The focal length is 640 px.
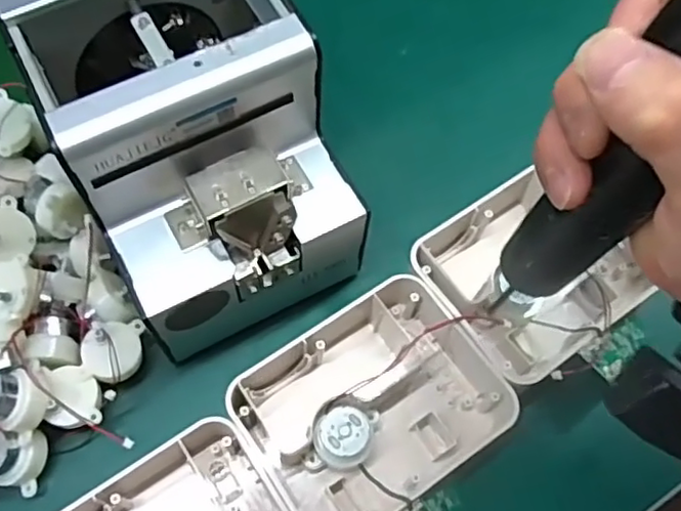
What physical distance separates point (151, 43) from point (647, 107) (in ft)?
0.74

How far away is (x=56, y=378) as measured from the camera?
1.117ft

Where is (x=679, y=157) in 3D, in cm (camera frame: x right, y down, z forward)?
(9.0, -2.6, 17.8)

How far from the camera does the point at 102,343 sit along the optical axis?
1.125 feet

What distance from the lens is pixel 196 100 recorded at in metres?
0.28

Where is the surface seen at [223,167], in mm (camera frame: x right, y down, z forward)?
(-57, -42, 308)

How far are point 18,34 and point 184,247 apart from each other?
0.410 feet

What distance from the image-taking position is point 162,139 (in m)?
0.29

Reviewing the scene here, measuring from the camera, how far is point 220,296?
0.32 m

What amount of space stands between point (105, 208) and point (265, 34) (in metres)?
0.12

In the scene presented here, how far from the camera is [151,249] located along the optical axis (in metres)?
0.32

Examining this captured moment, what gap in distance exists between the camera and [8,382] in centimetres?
31.8

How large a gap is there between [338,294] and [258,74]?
15.8 cm

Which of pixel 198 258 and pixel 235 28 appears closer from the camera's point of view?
pixel 198 258

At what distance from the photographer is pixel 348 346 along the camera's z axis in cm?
37.6

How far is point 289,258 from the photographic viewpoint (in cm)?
33.0

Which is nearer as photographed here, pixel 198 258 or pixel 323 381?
pixel 198 258

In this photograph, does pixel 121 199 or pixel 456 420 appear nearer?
pixel 121 199

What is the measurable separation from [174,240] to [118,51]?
0.12 meters

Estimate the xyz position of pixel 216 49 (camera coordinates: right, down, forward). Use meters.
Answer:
(-0.056, -0.092, 0.287)
